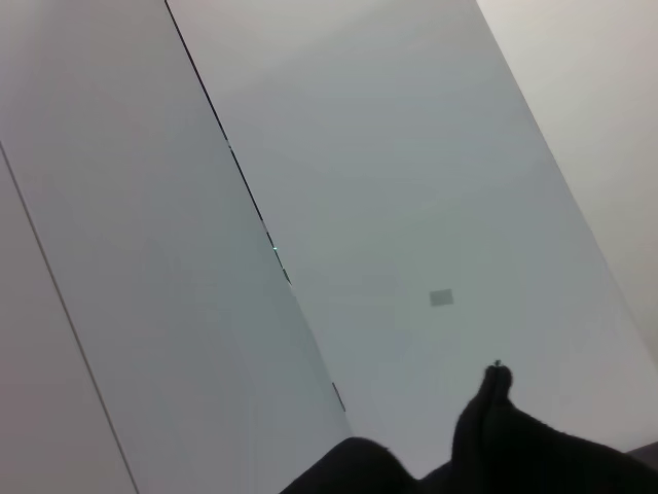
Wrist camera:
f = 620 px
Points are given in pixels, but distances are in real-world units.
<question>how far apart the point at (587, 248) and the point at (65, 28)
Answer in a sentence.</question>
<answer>I get 68.2 centimeters.</answer>
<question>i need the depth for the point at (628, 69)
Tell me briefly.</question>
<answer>150.9 centimeters from the camera.</answer>
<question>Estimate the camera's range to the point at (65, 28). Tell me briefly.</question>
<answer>Somewhere near 73.3 centimeters.</answer>
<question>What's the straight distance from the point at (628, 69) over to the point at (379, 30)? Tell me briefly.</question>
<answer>Estimated: 92.3 centimeters.</answer>
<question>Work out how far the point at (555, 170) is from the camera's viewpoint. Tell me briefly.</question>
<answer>Maybe 80.0 centimeters.</answer>
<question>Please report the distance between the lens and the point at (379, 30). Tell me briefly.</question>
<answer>About 86.8 centimeters from the camera.</answer>
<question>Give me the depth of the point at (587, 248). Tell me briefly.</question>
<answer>79.1 centimeters from the camera.</answer>
